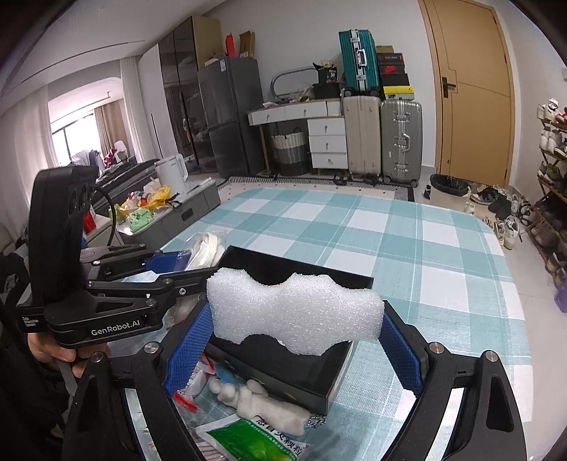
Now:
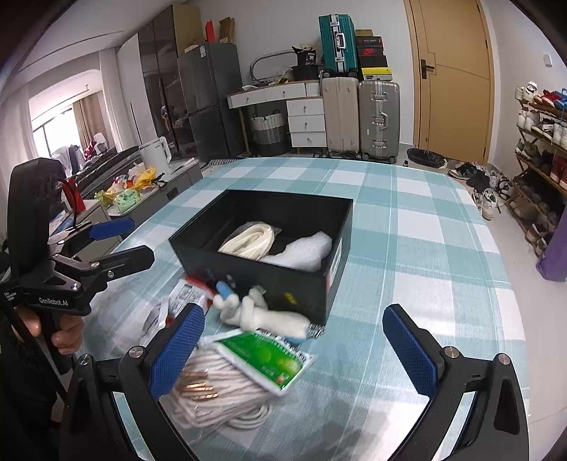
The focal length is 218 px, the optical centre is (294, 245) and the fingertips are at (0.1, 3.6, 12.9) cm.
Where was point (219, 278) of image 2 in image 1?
[217, 359]
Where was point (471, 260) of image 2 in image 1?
[494, 331]
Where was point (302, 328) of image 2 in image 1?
[300, 423]
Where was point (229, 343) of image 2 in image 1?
[223, 436]
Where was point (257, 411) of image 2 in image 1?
out of view
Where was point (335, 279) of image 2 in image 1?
[343, 375]
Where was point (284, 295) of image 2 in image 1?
[284, 393]
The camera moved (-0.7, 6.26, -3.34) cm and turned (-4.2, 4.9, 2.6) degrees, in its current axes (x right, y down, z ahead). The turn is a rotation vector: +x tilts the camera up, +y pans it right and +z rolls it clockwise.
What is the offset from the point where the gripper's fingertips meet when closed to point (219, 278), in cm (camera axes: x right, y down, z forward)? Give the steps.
Same point in image 1: (217, 359)
Lens distortion: too large to triangulate
Depth ≈ 21.4 cm
Right of the camera ≈ -7.7 cm
Down from the camera ≈ 3.4 cm
From the fingertips = (right, down, depth) − fingertips = (-7.7, 3.4, 21.4) − (0.1, 3.6, 12.9) = (-7.8, -0.2, 8.5) cm
If I closed now, would that point be between the fingertips? no
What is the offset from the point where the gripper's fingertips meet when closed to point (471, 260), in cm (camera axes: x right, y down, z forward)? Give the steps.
Same point in image 1: (494, 331)
Lens distortion: too large to triangulate
Depth ≈ 22.8 cm
Right of the camera ≈ 24.6 cm
Down from the camera ≈ 2.0 cm
From the fingertips = (right, down, depth) − fingertips = (24.6, 2.0, 22.8) − (0.1, 3.6, 12.9) = (24.5, -1.6, 9.9) cm
If I closed now, would that point be between the fingertips? no
